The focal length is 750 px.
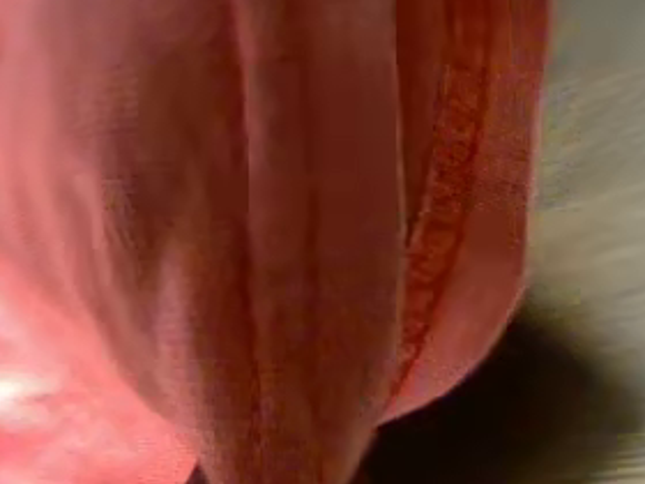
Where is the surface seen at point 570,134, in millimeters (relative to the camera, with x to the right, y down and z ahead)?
(38, -17, 116)

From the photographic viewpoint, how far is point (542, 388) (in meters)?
0.137

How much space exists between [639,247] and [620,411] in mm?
31

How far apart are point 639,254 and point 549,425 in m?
0.038

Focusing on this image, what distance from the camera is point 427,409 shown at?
14.8 cm

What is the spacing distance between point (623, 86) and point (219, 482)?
79mm

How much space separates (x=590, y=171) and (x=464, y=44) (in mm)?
28

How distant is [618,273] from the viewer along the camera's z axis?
0.123m

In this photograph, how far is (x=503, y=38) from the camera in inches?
4.30

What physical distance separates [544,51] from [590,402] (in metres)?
0.062

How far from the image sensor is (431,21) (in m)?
0.109

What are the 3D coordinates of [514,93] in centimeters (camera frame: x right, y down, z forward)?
(2.9, -2.2, 11.2)

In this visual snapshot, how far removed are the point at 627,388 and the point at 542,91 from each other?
0.175 feet

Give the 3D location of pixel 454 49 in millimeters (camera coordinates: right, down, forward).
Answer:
(20, -29, 111)

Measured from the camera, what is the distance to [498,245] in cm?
12.2

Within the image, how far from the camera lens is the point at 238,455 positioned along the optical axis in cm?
8.0

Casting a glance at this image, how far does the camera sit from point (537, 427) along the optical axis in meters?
0.141

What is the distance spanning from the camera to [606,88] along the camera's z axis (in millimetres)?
111
